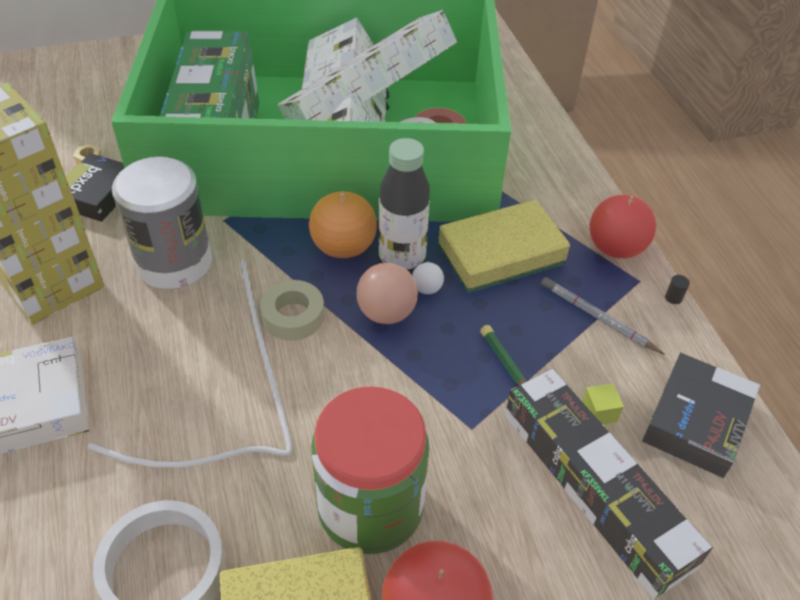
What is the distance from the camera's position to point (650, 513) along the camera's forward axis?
63.0 cm

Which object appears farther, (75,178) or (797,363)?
(797,363)

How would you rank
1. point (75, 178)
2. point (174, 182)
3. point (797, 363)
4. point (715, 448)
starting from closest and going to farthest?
1. point (715, 448)
2. point (174, 182)
3. point (75, 178)
4. point (797, 363)

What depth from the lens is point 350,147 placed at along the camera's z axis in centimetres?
81.6

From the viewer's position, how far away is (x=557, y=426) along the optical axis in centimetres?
67.9

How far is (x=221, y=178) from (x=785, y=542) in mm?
606

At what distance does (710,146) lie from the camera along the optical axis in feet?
8.071

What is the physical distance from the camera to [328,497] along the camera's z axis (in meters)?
0.596

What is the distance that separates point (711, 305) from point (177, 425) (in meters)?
1.643

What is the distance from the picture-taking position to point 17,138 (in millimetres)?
660

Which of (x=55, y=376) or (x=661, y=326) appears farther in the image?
(x=661, y=326)

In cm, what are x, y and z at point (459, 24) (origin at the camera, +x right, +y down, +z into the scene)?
(7.0, -32.6, 99.2)

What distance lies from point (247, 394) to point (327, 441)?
0.182 metres

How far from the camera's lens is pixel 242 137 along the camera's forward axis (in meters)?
0.808

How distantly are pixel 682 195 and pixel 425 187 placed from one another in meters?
1.739

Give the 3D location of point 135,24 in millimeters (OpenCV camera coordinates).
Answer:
(-366, -381, 1161)

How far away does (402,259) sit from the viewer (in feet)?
2.663
